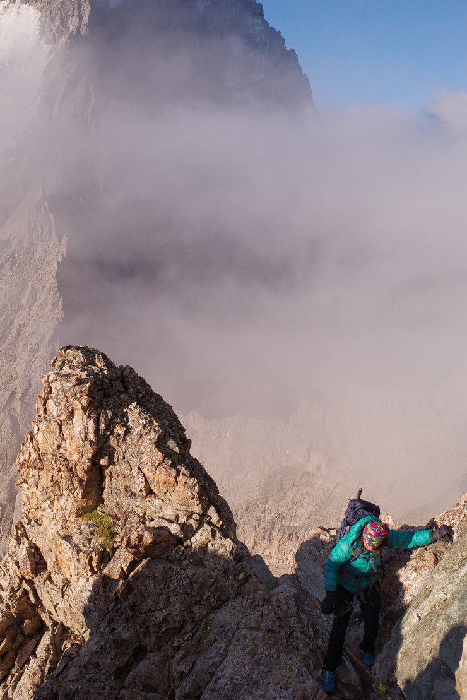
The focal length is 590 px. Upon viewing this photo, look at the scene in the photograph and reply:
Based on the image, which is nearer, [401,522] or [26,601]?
[26,601]

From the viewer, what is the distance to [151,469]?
13282 mm

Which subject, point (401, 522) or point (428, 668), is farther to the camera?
point (401, 522)

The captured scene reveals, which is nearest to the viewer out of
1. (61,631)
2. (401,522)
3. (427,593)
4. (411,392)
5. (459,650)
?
(459,650)

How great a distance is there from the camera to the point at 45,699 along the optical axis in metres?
11.4

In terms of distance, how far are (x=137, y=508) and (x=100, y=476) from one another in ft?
3.98

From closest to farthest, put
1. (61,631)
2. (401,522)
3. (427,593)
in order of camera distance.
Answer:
(427,593) → (61,631) → (401,522)

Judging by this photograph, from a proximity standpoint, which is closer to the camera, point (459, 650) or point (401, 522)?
point (459, 650)

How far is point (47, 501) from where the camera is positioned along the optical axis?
44.8ft

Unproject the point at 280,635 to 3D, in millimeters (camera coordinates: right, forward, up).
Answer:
(832, 10725, -5176)

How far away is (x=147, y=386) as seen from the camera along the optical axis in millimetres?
15767

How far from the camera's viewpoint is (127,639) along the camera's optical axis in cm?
1150

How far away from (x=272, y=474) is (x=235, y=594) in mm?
64255

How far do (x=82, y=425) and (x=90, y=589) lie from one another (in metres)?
3.55

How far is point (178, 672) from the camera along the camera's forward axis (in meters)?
11.1

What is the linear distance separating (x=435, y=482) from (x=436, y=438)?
27.5 feet

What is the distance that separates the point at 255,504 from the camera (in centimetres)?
7135

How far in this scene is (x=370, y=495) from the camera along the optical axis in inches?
2627

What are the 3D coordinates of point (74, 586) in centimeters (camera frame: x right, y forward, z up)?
(-342, 1248, -509)

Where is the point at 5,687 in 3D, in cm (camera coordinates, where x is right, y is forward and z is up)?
(-474, 1207, -705)

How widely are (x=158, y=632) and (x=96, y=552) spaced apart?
2162mm

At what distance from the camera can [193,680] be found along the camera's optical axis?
35.3 ft

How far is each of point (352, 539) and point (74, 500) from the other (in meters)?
6.48
